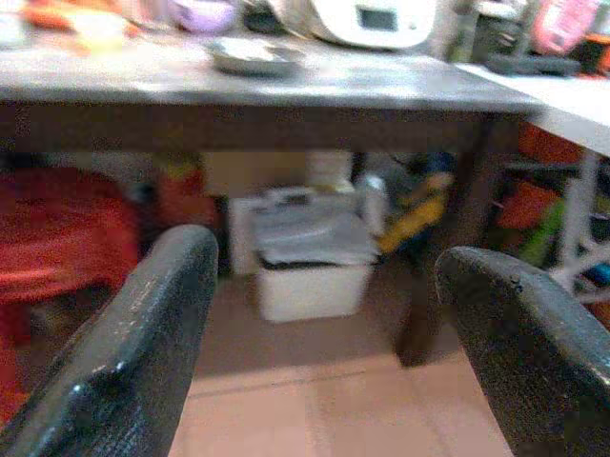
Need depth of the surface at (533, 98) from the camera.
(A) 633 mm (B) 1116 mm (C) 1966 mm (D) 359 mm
A
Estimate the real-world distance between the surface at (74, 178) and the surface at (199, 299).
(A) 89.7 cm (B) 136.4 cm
A
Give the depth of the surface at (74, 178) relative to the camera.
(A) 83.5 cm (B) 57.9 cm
A
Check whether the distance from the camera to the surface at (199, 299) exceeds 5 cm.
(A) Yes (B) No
A
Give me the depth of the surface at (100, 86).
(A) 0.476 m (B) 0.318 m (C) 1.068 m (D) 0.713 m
A
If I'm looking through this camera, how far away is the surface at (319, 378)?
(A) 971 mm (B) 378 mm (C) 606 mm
A
